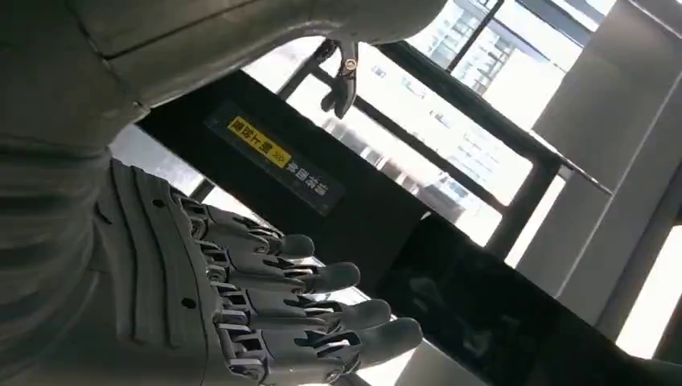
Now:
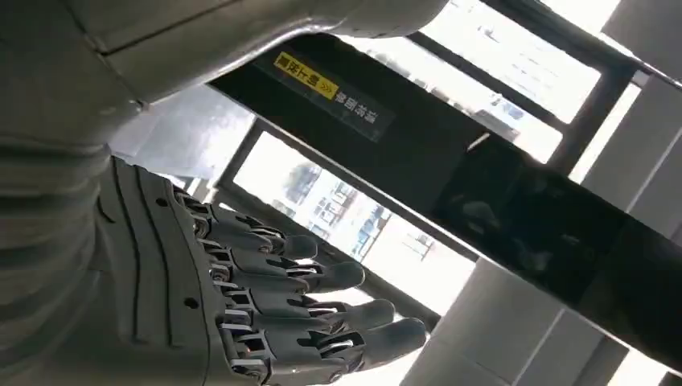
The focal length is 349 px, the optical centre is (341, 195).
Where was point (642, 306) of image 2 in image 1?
out of view
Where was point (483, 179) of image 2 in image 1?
[427, 259]
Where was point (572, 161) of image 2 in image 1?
[509, 243]
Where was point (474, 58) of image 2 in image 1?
[425, 138]
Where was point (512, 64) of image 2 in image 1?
[458, 148]
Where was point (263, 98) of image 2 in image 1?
[212, 158]
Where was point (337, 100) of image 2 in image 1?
[288, 169]
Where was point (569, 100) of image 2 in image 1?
[507, 184]
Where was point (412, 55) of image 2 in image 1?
[369, 130]
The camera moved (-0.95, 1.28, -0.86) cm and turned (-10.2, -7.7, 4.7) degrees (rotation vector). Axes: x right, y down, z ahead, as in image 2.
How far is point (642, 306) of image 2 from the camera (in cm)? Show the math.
In image 1: out of view, so can't triangulate
Depth by eye: about 47.1 cm
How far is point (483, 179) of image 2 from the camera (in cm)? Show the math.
In image 1: (427, 259)
Lens distortion: small
Without the rotation = (427, 259) rotated by (10.2, 7.7, -4.7) degrees = (480, 188)
Parallax in y = 188 - 179 = 9 px, too small to triangulate
Depth by eye: about 48.2 cm
